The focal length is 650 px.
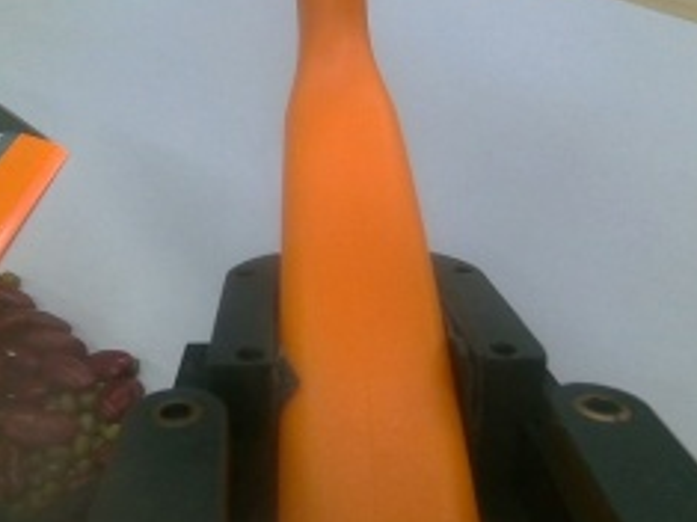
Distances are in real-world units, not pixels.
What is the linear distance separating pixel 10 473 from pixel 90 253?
7.0 cm

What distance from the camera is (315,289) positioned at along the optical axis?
0.09 m

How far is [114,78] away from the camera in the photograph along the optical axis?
251mm

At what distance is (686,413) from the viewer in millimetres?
166

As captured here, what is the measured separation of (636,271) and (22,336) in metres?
0.17

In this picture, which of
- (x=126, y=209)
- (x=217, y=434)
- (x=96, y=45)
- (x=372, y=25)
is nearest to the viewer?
(x=217, y=434)

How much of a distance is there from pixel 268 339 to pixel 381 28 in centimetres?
25.0

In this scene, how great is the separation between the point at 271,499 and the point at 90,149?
0.17 m

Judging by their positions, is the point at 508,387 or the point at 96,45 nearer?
the point at 508,387

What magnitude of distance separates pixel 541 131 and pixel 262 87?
0.357 ft

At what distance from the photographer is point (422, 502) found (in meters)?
0.07

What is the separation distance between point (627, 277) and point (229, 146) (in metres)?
0.14

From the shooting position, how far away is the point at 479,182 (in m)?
0.23

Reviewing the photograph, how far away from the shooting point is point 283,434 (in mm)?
78

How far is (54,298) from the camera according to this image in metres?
0.17

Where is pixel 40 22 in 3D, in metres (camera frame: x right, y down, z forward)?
(-0.139, -0.108, 0.278)

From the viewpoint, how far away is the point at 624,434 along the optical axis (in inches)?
2.63

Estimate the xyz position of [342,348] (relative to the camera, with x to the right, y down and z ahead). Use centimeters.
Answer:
(-0.1, 1.1, 8.4)

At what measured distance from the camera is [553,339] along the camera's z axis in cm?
17.8

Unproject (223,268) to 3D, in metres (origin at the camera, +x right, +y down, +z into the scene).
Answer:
(-0.036, 0.002, 0.183)

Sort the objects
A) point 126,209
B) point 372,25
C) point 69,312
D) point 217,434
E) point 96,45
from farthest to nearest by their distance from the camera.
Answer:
1. point 372,25
2. point 96,45
3. point 126,209
4. point 69,312
5. point 217,434

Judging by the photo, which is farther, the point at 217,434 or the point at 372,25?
the point at 372,25

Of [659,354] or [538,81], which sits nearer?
[659,354]
